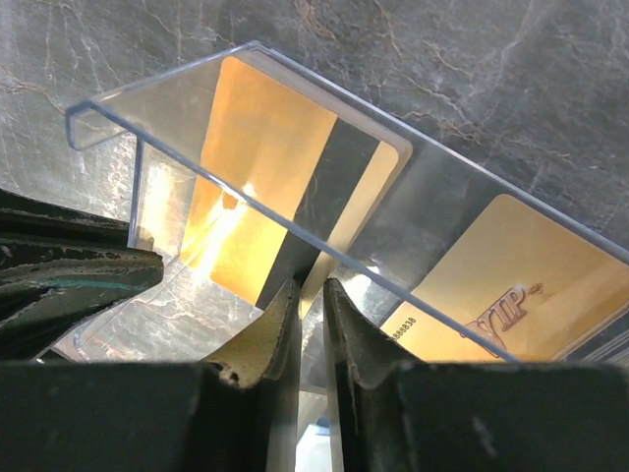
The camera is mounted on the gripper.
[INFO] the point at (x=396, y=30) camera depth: 0.11 m
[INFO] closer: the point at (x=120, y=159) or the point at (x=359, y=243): the point at (x=359, y=243)
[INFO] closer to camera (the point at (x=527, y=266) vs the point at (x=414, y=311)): the point at (x=527, y=266)
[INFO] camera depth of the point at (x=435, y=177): 0.12 m
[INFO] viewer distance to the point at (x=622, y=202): 0.11 m
